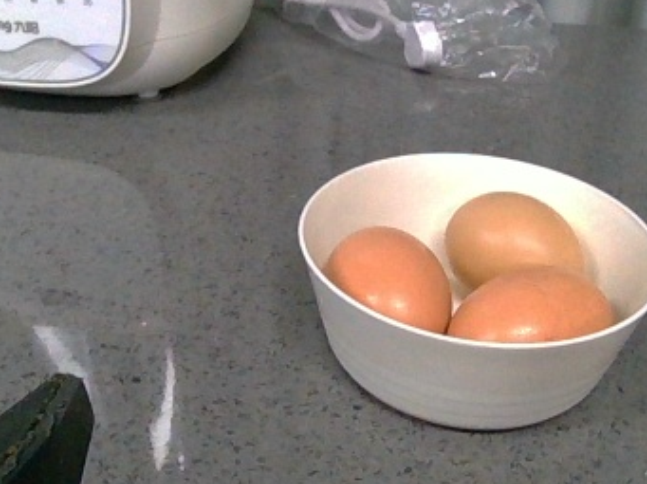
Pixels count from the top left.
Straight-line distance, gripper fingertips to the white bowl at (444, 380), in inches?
Something like 4.7 inches.

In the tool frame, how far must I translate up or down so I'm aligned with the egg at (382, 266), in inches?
It's 2.5 inches down.

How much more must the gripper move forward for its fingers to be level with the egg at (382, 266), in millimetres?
Roughly 131 millimetres ahead of the tips.

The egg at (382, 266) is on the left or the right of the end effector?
The egg at (382, 266)? right.

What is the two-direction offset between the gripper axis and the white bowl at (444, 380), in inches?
It's 1.1 inches right and 3.0 inches down.

